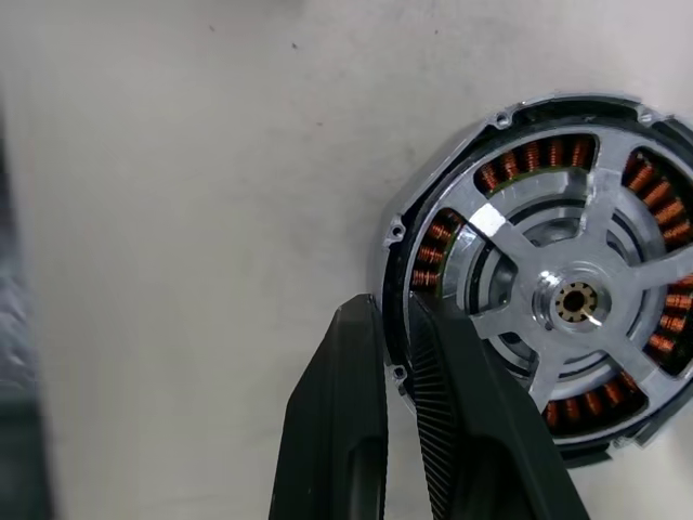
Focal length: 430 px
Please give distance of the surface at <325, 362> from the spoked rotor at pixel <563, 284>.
About 5.7 cm.
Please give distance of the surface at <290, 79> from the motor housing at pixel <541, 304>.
About 9.2 cm.
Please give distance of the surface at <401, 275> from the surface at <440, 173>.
About 2.7 cm.
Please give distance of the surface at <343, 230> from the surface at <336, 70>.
About 4.8 cm.
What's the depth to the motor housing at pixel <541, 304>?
About 9.6 cm.
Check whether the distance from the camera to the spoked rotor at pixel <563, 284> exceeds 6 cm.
Yes.
